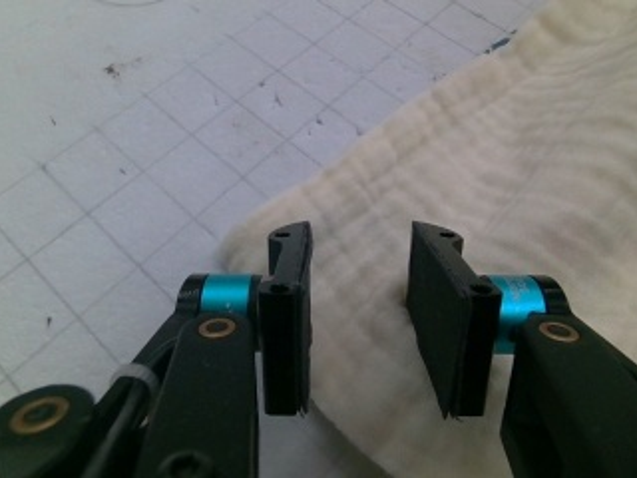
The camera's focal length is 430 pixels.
| the spot at pixel (x=82, y=102) depth estimate | 14.3 cm |
| depth reading for the spot at pixel (x=88, y=56) | 15.2 cm |
| the spot at pixel (x=82, y=72) z distance from camera | 14.8 cm |
| distance camera to the spot at pixel (x=136, y=200) | 12.7 cm |
| camera-to-spot at pixel (x=265, y=349) distance | 7.4 cm |
| the spot at pixel (x=452, y=407) depth (from camera) | 7.5 cm |
